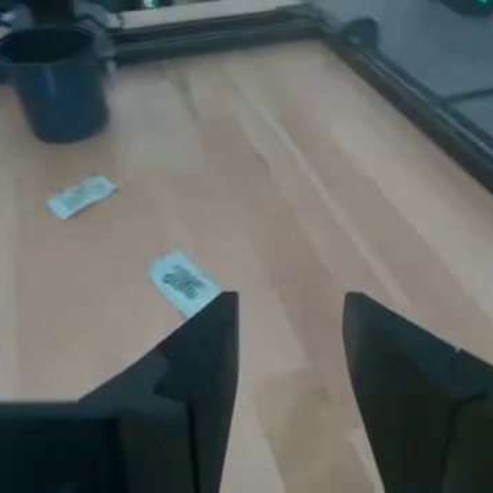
**Estimate how far the pale green packet near (185,285) lies from the black cup near (66,88) in the physical scene.**
Estimated: 240 millimetres.

**how long the black cup is?**
Approximately 123 millimetres.

**Give your best guess for how wide the black cup is.**
roughly 81 millimetres

**Tell me which of the black cup and the pale green packet near (185,285) is more distant from the lens.**
The black cup, by depth.

